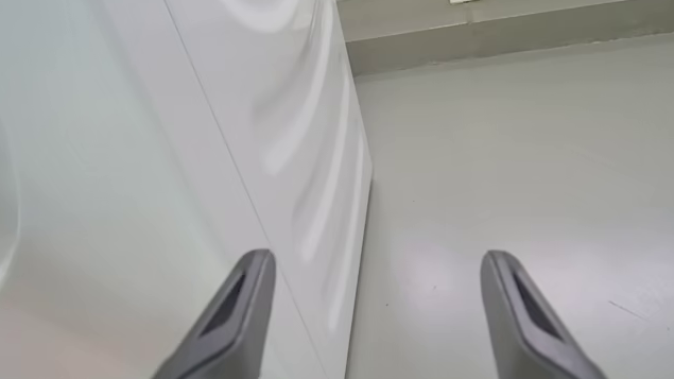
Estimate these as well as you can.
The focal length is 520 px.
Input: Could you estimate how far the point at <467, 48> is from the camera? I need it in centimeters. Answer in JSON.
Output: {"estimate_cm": 95.1}
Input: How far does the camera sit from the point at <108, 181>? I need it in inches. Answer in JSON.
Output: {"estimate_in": 10.3}
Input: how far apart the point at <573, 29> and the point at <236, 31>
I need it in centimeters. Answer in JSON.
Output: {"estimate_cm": 79.0}
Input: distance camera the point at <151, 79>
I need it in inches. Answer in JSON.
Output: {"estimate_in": 9.2}
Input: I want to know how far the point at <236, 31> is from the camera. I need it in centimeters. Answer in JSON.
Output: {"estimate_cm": 32.0}
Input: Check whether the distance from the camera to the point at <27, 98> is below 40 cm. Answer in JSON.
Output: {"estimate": true}
